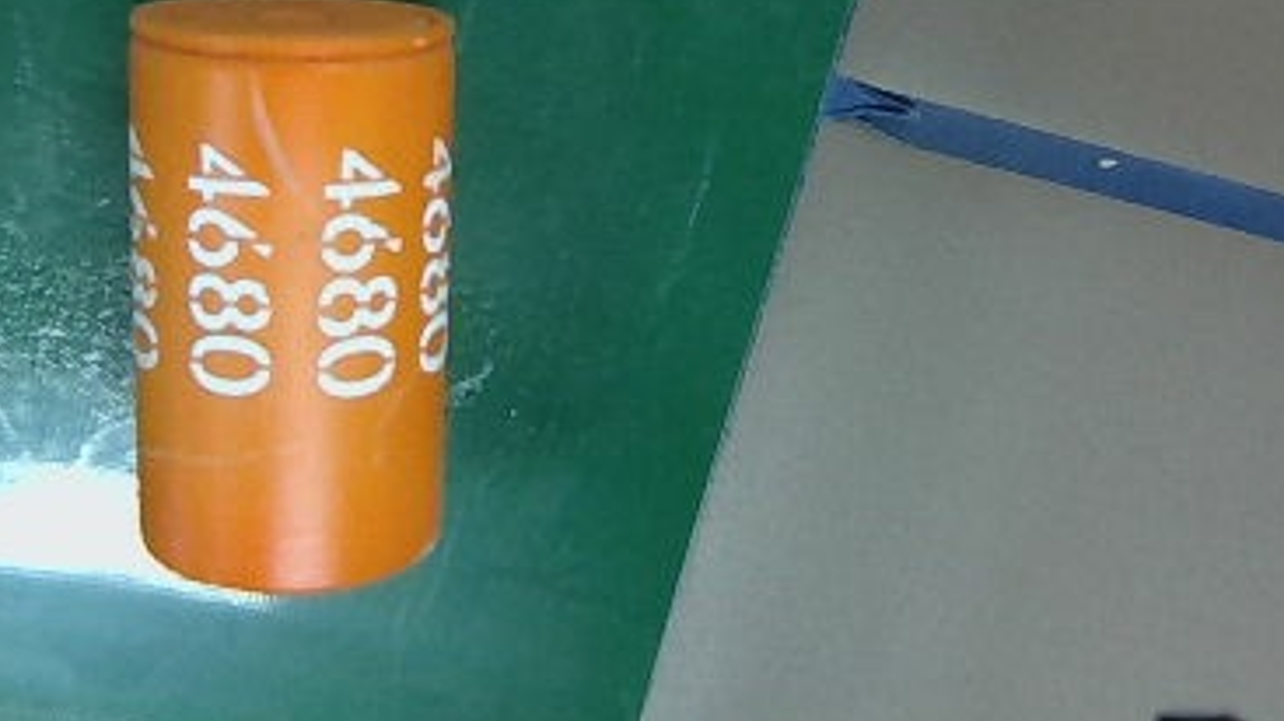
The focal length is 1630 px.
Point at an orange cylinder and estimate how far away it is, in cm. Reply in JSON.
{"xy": [288, 113], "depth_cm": 19.7}
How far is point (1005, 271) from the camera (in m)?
0.346
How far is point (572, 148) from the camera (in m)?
0.255
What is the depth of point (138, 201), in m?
0.211
